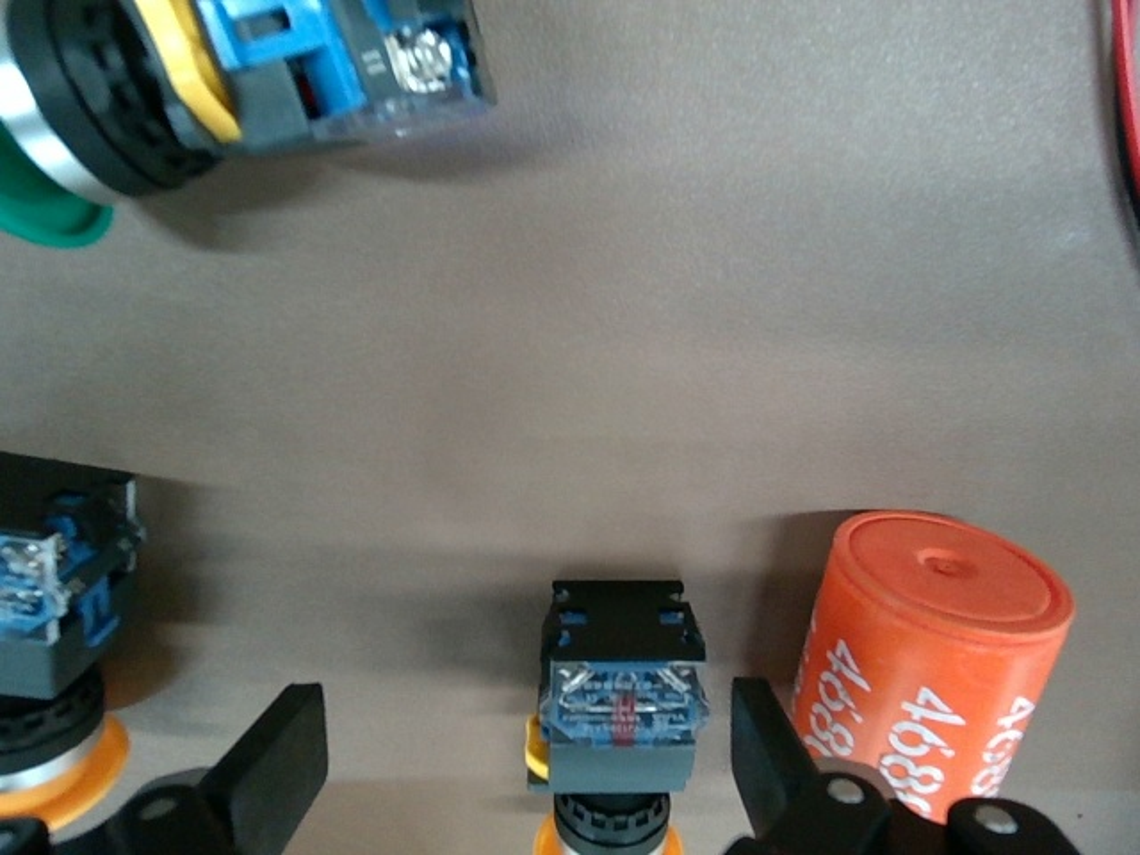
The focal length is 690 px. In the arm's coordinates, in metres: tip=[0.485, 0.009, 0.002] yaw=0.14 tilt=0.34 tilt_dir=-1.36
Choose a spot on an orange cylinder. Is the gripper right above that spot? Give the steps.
Orange cylinder: at (939, 624)
Where the gripper would land: (533, 657)
Error right in the image: about 0.079 m
Error up in the image: about 0.037 m
Image right, in the arm's axes = (cos(yaw), sin(yaw)) = (cos(0.14), sin(0.14)) = (0.990, 0.140)
Image up, in the arm's axes = (-sin(yaw), cos(yaw)) = (-0.140, 0.990)
Move = error right * image right + error up * image up = 0.079 * (0.990, 0.140) + 0.037 * (-0.140, 0.990) = (0.073, 0.048) m
Goal = tip + move = (0.485, 0.009) + (0.073, 0.048) = (0.558, 0.057) m
Length of the move = sqrt(0.073^2 + 0.048^2) = 0.087 m
Lined up (within 0.02 m)? 0.087 >= 0.02, so no
